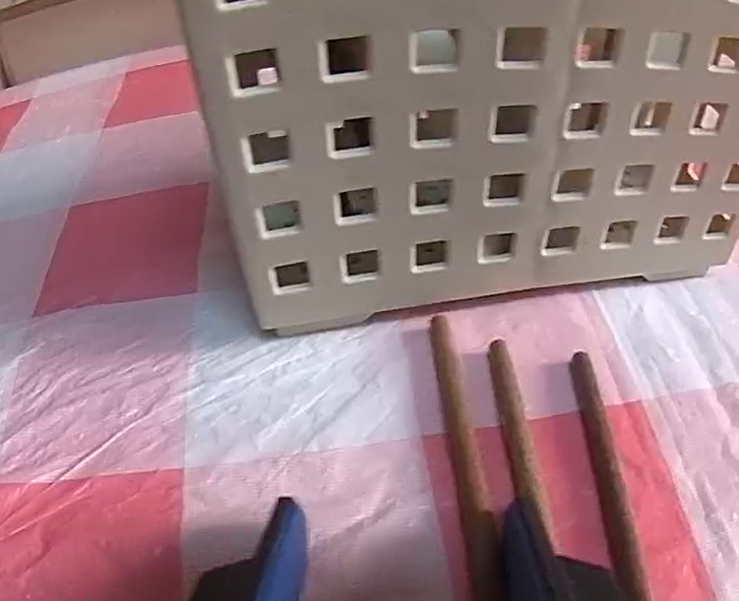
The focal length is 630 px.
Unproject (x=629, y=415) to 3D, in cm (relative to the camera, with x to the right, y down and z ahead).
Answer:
(6.4, 2.8, 14.4)

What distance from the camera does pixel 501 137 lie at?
13.1 cm

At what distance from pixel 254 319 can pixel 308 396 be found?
0.103 feet

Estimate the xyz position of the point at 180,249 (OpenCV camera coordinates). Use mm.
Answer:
(-61, -17, 196)

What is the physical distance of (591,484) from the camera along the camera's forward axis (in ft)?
0.43

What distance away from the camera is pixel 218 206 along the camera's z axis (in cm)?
21.1

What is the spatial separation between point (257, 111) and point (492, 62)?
4.7 cm

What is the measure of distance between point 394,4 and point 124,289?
0.405ft

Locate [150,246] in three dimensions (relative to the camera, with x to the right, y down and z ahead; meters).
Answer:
(-0.072, -0.019, 0.199)

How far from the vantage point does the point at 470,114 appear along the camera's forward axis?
12.5cm

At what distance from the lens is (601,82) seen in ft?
0.40

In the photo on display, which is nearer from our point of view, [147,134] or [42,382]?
[42,382]

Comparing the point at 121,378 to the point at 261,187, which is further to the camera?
the point at 121,378

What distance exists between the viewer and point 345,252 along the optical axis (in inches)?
5.83

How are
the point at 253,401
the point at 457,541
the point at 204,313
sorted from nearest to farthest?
the point at 457,541, the point at 253,401, the point at 204,313

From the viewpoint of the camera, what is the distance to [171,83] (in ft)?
0.94

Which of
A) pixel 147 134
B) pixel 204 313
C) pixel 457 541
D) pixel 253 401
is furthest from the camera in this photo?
pixel 147 134

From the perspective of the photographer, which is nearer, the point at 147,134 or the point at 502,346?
the point at 502,346

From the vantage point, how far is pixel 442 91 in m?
0.12

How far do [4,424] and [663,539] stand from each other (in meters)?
0.17

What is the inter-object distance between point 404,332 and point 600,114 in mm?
75

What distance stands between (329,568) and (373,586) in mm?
10

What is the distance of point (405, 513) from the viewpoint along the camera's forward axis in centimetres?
13.1
